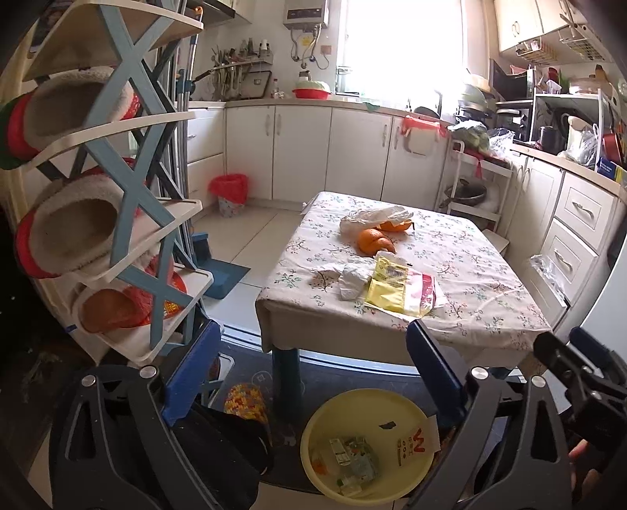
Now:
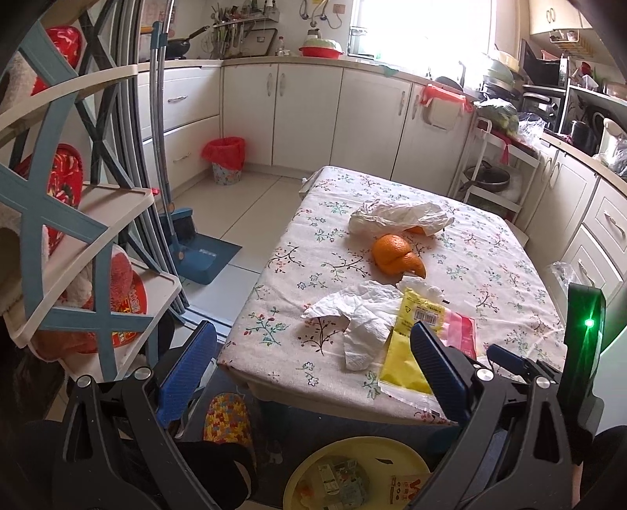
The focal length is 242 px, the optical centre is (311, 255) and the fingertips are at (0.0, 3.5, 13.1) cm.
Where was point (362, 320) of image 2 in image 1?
[350, 269]
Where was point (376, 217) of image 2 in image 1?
[358, 219]
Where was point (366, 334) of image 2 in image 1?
[352, 277]
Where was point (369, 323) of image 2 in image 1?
[354, 270]
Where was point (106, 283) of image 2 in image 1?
[168, 258]
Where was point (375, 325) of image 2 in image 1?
[358, 271]
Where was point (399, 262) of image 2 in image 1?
[374, 243]
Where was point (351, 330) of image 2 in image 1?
[343, 276]
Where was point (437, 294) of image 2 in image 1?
[403, 260]
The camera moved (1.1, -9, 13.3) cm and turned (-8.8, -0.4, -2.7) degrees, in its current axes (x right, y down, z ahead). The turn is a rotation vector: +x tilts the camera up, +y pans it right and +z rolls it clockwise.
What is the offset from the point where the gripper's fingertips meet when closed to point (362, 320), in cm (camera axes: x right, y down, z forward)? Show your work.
In image 1: (350, 269)
Lens distortion: small
Without the rotation = (350, 269) rotated by (8.8, 0.4, 2.7) degrees = (352, 234)
Shift in y = 234 - 320 = -86 px
Pixels from centre = 234 - 255 = -21 px
Depth = (focal length * move down - pixels from centre * move ahead) / shift = (242 * (-9) - (-21) * 13.3) / (-86) = (-2178 - (-279.3)) / (-86) = -1898.7 / (-86) = 22.1 cm
Right of the camera ~ 4.9 cm
Down from the camera ~ 6.2 cm
From the fingertips = (right, down, depth) - fingertips = (4.9, 6.2, 22.1) - (0.0, 3.5, 13.1) = (4.9, 2.7, 9.0) cm
Between the fingers? no
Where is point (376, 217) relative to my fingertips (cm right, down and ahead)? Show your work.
In image 1: (358, 219)
Lens distortion: small
Without the rotation = (358, 219) rotated by (8.8, 0.4, 2.7) degrees = (364, 182)
Shift in y = 182 - 217 = -35 px
Pixels from centre = 182 - 255 = -73 px
Depth = (focal length * move down - pixels from centre * move ahead) / shift = (242 * (-9) - (-73) * 13.3) / (-35) = (-2178 - (-970.9)) / (-35) = -1207.1 / (-35) = 34.5 cm
Right of the camera ~ 9.5 cm
Down from the camera ~ -5.6 cm
From the fingertips = (right, down, depth) - fingertips = (9.5, -5.6, 34.5) - (0.0, 3.5, 13.1) = (9.5, -9.1, 21.4) cm
Between the fingers? no
